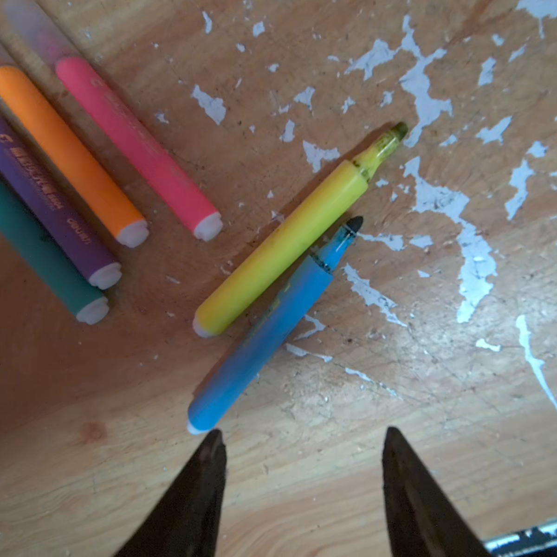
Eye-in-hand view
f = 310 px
With x counting up from the image's left edge, would assigning the pink pen at 108,111's x to the yellow pen at 343,186 by mistake give an x that is too small or too large?
A) too large B) too small
Answer:
B
Scanning this photo from bottom to top, which of the blue pen at 309,281 or the yellow pen at 343,186 do you reach last?
A) the blue pen B) the yellow pen
Answer:
B
If this photo were turned upside down, which would then appear lower in it: the pink pen at 108,111 or the blue pen at 309,281?
A) the blue pen B) the pink pen
Answer:
B
